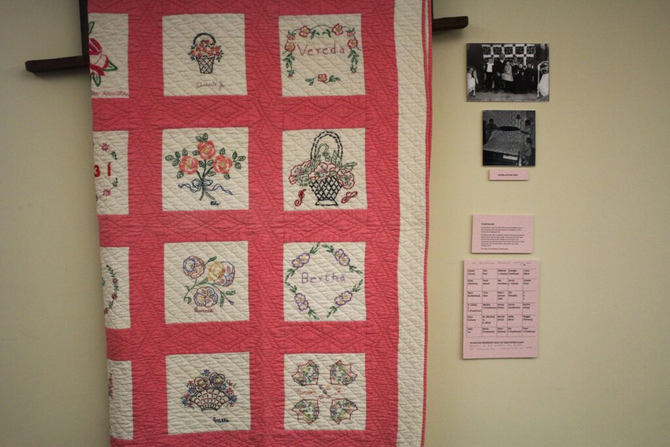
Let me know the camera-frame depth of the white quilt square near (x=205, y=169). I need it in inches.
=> That's 44.0 in.
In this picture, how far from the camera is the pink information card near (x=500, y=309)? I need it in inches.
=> It's roughly 48.2 in from the lens.
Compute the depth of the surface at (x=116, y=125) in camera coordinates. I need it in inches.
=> Roughly 43.7 in from the viewpoint.
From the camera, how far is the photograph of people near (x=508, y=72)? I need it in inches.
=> 47.1 in or so.
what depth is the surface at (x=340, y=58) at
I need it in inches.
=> 44.0 in, roughly.
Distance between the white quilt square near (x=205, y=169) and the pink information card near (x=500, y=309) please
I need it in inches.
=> 36.8 in
